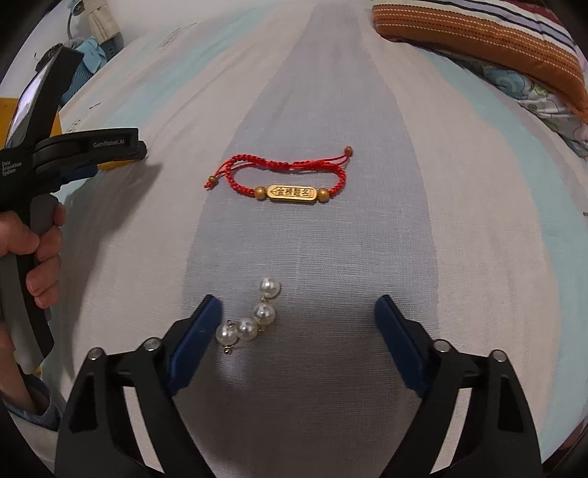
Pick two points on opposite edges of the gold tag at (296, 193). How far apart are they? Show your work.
Physical size ≈ 3.0 cm
Edge pixels: (267, 192), (317, 194)
Apparent size = √((317 - 267)² + (194 - 192)²) = 50 px
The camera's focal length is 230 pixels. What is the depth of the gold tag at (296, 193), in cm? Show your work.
Distance = focal length · physical size / apparent size = 230 · 3.0 / 50 = 13.8 cm
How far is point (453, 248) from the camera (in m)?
0.121
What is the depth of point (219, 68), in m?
0.273
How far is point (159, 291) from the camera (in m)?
0.114
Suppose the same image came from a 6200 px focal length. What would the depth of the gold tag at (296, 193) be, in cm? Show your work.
Distance = focal length · physical size / apparent size = 6200 · 3.0 / 50 = 372.0 cm
